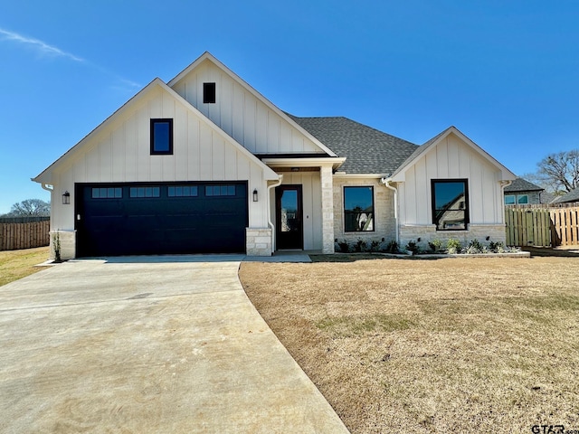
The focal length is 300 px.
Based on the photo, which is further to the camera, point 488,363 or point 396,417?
point 488,363

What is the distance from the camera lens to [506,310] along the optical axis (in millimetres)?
4051

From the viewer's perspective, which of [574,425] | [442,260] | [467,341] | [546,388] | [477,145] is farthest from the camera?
[477,145]

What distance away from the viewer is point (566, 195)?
1134 inches

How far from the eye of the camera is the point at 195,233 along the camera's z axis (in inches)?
412

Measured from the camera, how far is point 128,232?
10.4 m

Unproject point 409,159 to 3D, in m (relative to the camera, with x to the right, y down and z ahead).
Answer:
(4.72, -2.26, 11.92)

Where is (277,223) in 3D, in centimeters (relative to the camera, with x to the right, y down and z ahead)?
(-49, 27, 1220)

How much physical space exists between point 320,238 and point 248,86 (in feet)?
21.7

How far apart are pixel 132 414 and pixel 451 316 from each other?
142 inches

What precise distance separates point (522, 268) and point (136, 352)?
850 centimetres

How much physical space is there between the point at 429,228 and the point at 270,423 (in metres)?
10.9

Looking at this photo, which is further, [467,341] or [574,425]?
[467,341]

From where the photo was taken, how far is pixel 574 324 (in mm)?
3531

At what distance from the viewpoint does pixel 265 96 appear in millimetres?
11820

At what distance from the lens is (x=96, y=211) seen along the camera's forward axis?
1041 cm

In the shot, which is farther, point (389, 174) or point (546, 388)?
point (389, 174)

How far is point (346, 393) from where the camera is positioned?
2283 millimetres

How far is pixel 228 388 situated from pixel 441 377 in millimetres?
1717

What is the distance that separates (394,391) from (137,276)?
263 inches

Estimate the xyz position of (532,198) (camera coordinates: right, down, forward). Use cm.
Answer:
(2075, -158, 2588)

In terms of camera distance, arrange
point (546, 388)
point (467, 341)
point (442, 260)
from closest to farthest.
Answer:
1. point (546, 388)
2. point (467, 341)
3. point (442, 260)

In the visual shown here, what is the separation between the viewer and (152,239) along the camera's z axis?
10.4m
